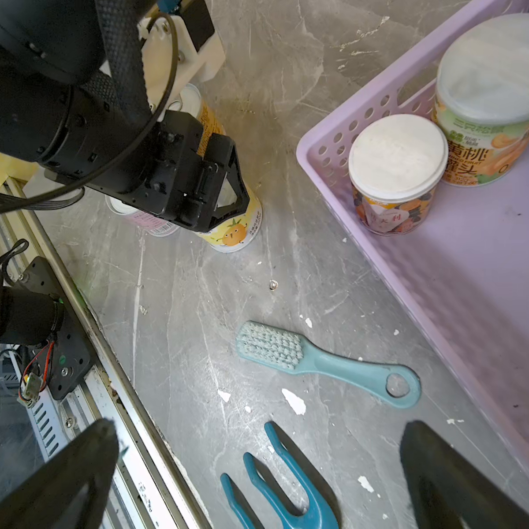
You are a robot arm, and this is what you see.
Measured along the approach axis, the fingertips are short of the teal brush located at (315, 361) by 14.3 cm.
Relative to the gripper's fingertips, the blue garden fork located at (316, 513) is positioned 4.9 cm right, 17.5 cm down and 6.4 cm forward.
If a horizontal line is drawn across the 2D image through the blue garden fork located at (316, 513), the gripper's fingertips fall above it.
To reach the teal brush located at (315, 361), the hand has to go right.
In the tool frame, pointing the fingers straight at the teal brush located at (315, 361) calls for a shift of 5.6 cm right and 10.4 cm down.
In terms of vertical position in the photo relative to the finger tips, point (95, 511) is further down.
